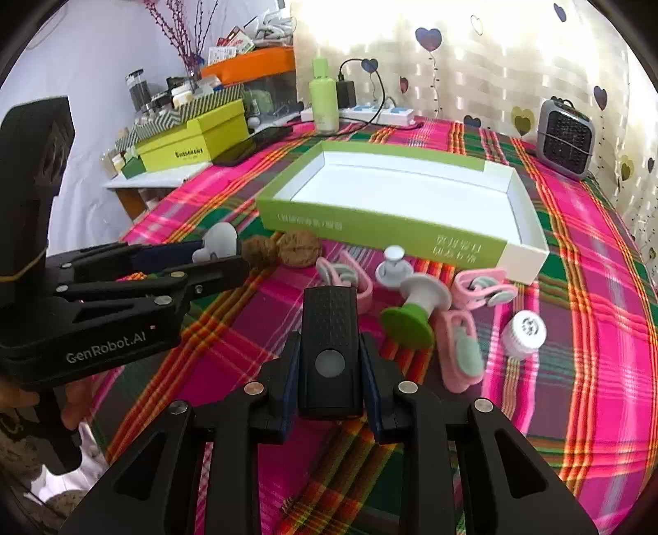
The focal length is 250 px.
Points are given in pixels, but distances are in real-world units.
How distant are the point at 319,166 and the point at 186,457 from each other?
1.041 feet

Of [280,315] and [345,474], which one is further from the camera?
[280,315]

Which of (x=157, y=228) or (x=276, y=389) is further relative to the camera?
(x=157, y=228)

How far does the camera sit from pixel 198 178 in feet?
1.21

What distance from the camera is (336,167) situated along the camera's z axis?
0.30 metres

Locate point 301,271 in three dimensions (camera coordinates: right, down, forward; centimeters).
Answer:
(-1.9, -0.3, 19.3)

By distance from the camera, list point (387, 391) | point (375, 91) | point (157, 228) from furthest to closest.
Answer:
point (375, 91)
point (157, 228)
point (387, 391)

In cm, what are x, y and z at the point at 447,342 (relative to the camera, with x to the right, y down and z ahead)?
(6.5, 3.5, 12.2)

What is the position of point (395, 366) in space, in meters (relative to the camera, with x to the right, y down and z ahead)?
(0.026, 0.034, 0.090)

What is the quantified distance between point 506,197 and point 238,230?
301 millimetres

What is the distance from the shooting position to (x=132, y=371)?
0.14 meters

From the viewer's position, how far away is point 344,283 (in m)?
0.16

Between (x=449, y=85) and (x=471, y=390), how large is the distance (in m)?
0.62

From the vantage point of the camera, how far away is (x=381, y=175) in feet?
0.91

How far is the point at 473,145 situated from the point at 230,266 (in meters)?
0.44

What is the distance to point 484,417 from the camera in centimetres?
5.7

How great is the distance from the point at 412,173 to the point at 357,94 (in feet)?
1.52

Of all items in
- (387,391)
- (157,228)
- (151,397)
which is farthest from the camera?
(157,228)

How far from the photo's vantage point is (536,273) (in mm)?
141

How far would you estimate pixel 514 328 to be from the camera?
11.6 centimetres

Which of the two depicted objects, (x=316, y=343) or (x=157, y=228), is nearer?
(x=316, y=343)

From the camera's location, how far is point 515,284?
155mm

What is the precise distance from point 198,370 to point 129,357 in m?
0.09
